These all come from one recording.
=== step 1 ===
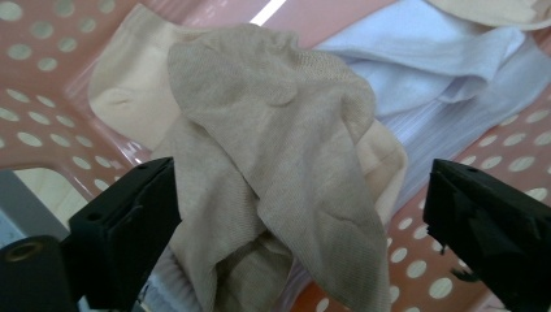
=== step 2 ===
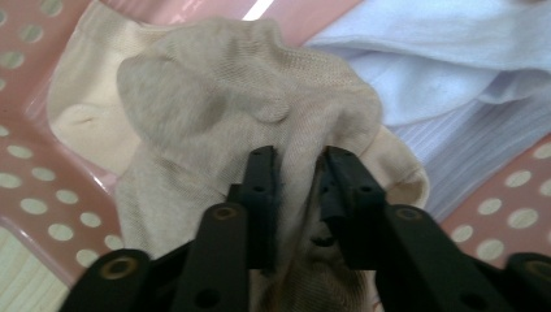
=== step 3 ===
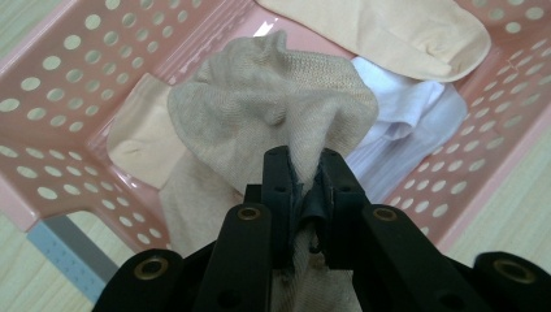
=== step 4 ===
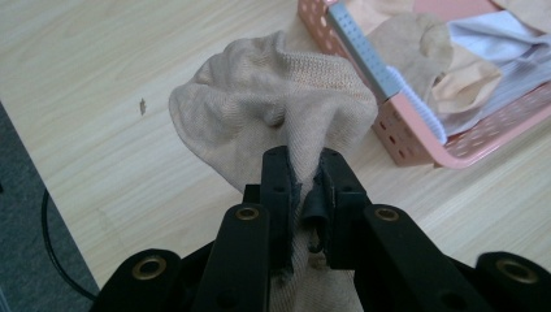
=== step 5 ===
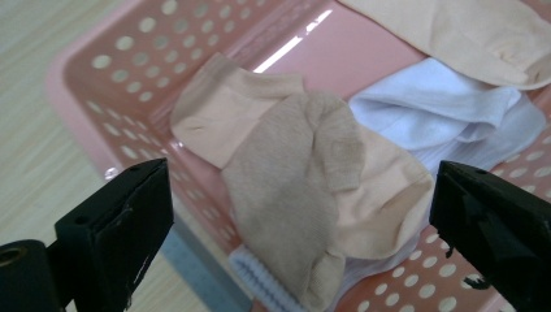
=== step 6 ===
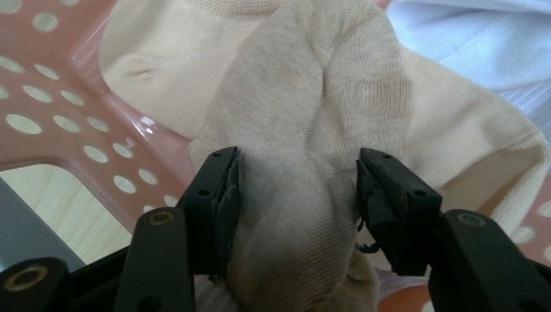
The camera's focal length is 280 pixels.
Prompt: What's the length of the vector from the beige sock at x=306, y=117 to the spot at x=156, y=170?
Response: 73 mm

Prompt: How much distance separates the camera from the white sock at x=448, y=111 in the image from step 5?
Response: 174 mm

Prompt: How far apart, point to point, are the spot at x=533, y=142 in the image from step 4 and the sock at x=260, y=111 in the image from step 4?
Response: 307 mm

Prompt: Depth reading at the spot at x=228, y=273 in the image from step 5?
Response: 128 mm

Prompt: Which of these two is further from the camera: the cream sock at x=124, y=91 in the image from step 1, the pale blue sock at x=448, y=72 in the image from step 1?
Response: the cream sock

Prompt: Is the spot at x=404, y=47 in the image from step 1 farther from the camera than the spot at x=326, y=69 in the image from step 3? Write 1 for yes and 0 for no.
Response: 1

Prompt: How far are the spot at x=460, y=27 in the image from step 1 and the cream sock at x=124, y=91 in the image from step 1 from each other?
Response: 199 mm

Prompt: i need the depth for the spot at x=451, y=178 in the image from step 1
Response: 79 mm

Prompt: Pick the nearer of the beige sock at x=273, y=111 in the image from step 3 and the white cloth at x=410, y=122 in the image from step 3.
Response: the beige sock

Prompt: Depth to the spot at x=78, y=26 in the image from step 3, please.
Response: 144 mm

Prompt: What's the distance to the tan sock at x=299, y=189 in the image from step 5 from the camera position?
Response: 168 mm

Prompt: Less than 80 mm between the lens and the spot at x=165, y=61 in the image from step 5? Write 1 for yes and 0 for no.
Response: 0

